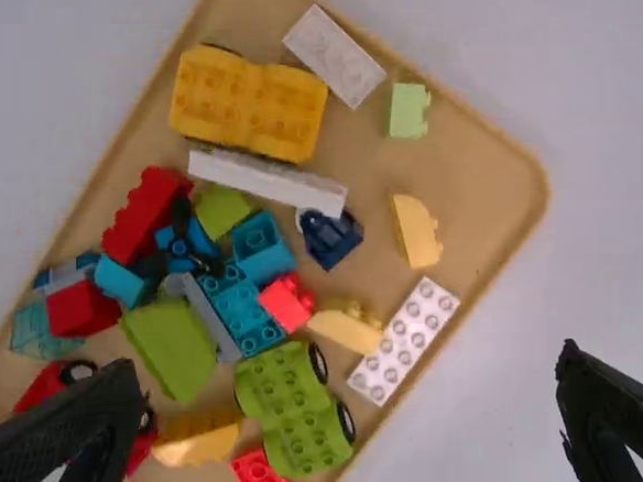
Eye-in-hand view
1. quick check: the yellow double block at pixel (x=250, y=102) left or right of the tool tip
Left.
2. quick check: the dark blue block at pixel (x=329, y=237) left or right of the tool tip
Left.
3. quick check: the small red block at pixel (x=286, y=300) left or right of the tool tip
Left.
4. quick check: the light green block at pixel (x=409, y=110) left or right of the tool tip
Right.
5. quick check: the white studded plate at pixel (x=404, y=339) left or right of the tool tip
Right.
6. Work out how much the end effector should move sideways and vertically to point at the pale flat plate at pixel (x=335, y=55). Roughly is fine.
Left: 1cm / up: 5cm.
7. How far ahead of your fingertips is the light green block at pixel (x=409, y=110), counting only the way the gripper faces? Roughly is fine.
Approximately 20cm.
